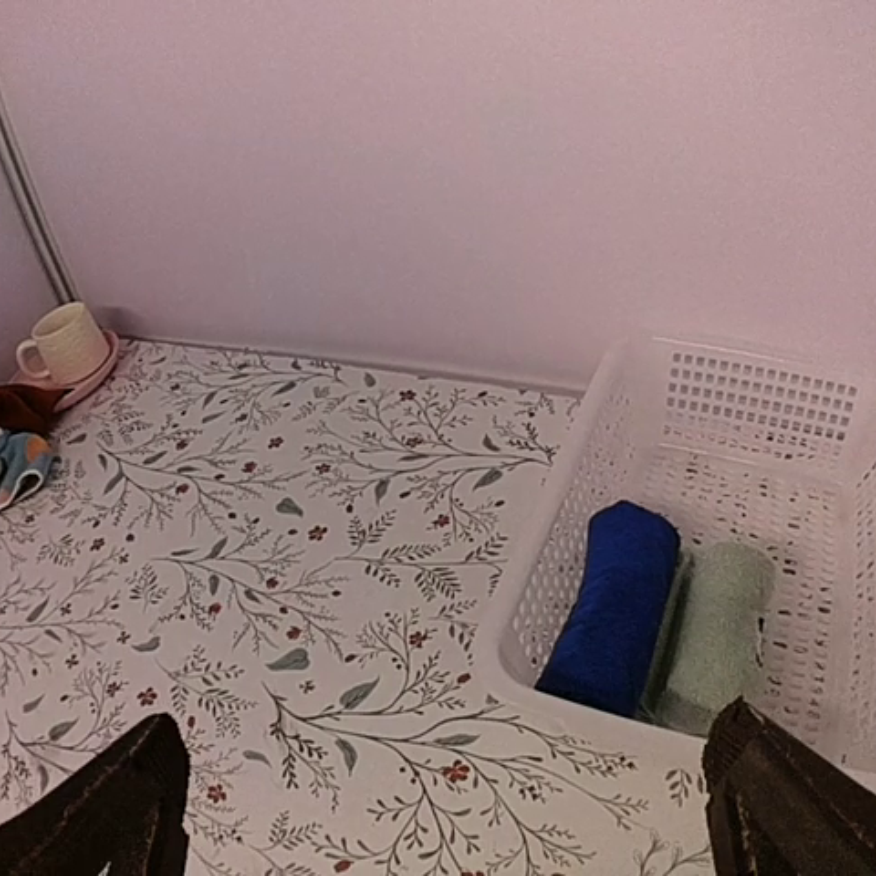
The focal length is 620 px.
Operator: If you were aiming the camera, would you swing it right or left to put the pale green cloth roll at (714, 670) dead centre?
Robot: right
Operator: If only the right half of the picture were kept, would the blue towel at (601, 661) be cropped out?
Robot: no
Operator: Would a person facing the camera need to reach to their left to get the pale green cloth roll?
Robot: yes
